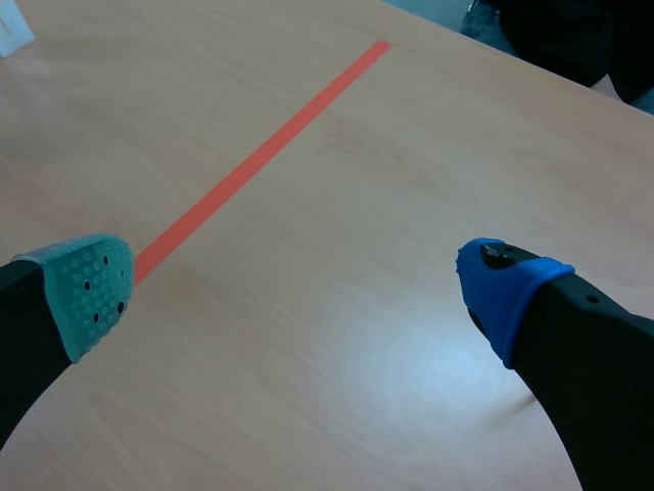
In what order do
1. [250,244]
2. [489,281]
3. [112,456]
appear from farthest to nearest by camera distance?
[250,244] → [112,456] → [489,281]

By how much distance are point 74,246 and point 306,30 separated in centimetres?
53.9

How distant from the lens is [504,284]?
93 mm

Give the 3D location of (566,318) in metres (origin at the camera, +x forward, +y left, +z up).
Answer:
(0.077, -0.045, -0.015)

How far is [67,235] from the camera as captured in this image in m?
0.345

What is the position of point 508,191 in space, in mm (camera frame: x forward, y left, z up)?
(417, -183, 54)

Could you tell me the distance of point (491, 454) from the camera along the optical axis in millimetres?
284

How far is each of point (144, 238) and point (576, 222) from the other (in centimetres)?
41.8

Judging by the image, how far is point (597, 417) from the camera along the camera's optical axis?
71 mm

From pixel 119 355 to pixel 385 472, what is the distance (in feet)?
0.694

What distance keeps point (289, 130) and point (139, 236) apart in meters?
0.191

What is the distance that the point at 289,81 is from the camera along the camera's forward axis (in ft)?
1.576

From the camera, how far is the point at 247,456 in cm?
27.0

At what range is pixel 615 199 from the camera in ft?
1.391

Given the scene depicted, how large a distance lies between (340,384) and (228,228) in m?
0.169

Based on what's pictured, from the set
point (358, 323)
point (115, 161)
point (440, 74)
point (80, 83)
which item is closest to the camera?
point (358, 323)

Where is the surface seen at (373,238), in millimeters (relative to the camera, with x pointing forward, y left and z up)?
(372, -37, 4)

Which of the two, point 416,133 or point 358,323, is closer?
point 358,323

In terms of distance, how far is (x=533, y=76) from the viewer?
1.739ft

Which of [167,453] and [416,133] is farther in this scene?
[416,133]

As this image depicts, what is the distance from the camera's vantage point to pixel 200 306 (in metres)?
0.323

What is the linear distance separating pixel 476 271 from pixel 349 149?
1.128 ft
